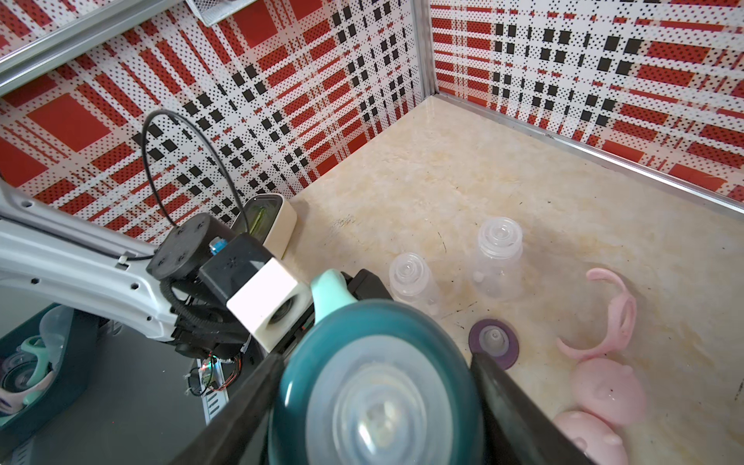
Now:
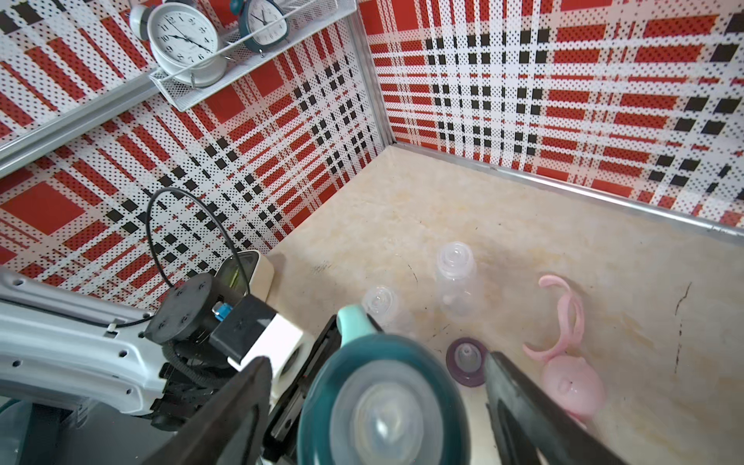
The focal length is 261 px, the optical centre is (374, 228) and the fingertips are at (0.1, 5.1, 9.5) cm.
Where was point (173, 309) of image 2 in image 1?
[172, 247]
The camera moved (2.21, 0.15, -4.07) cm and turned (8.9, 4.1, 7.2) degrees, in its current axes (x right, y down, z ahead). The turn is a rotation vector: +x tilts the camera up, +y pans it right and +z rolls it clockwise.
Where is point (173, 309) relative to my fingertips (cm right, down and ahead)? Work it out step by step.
In image 1: (172, 247)
Lens distortion: small, but non-square pixels can throw off triangulation
Estimated depth ≈ 21.4 cm
Right of the camera ≈ -16.6 cm
Down from the camera ≈ 6.2 cm
From the fingertips = (right, down, depth) − fingertips = (-16.6, 6.2, 21.4) − (0.1, 5.1, 9.5) = (-16.7, 1.1, 11.9) cm
Between the fingers? no
